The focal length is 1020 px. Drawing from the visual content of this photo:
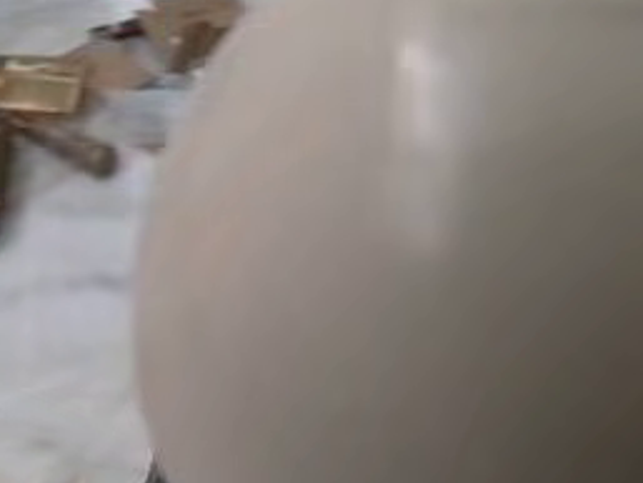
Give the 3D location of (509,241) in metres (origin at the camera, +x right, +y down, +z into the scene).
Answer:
(0.010, 0.000, 0.054)

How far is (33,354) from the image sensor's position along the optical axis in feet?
3.397

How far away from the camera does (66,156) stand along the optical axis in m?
1.268

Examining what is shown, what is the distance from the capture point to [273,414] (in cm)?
5.9

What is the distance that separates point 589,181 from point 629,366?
1.0 cm

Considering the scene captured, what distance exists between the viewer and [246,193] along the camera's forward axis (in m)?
0.062

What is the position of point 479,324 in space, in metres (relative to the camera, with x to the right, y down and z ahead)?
(0.008, 0.004, 0.054)

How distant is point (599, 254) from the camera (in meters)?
0.054

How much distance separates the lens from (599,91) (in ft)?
0.187

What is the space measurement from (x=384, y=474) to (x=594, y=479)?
0.011m

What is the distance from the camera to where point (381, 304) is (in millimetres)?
55

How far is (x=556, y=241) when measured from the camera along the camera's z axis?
54mm

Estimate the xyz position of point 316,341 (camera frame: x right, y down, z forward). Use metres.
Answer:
(0.000, 0.006, 0.057)

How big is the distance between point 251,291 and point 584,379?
0.064 feet

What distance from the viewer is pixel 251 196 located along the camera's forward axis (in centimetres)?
6.1
